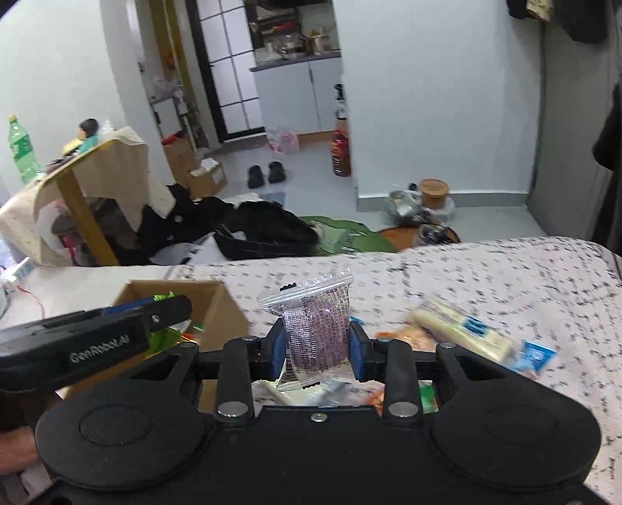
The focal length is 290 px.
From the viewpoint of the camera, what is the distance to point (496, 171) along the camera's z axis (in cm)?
119.2

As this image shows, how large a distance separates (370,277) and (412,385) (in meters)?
0.329

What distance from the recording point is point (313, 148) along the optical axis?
2237 millimetres

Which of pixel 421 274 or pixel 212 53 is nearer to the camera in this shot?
pixel 421 274

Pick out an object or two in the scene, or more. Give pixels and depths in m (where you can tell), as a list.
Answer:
- bed (505, 272): 0.333 m
- clear packet (317, 322)

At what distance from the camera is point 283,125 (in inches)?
85.90

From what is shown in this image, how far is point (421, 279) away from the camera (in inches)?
14.55

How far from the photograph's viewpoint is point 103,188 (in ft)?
3.210

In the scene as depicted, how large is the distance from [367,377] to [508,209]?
1530mm

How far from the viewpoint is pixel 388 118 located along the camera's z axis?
1166mm

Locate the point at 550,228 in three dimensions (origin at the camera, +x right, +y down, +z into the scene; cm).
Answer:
(108.8, -12.5, 103.8)

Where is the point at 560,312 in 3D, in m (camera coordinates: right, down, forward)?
(0.286, 0.067, 0.250)

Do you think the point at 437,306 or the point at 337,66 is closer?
the point at 437,306

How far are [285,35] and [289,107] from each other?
0.807m

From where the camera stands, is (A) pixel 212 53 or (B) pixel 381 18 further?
(A) pixel 212 53

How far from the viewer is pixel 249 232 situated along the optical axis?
40.41 inches

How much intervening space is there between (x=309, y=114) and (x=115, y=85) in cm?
159.2

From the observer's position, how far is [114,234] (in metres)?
1.306
